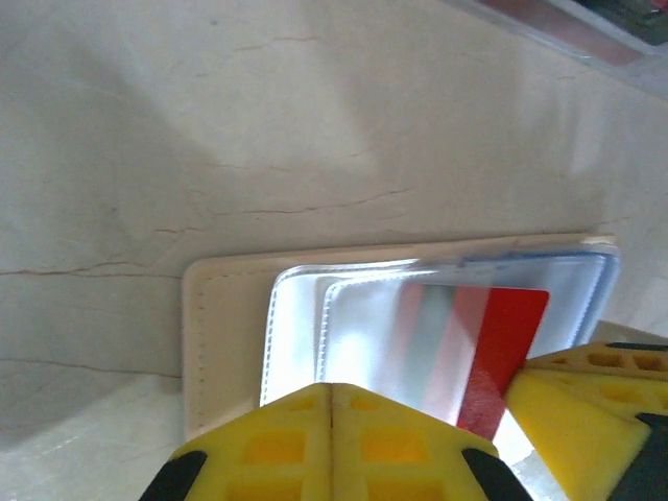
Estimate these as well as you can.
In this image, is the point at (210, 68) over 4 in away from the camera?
no
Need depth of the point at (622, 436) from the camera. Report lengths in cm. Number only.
10.4
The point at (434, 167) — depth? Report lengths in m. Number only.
0.106
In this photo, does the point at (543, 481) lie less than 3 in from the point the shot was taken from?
no
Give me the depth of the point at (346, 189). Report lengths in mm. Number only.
96
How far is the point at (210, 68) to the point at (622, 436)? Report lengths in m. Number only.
0.130
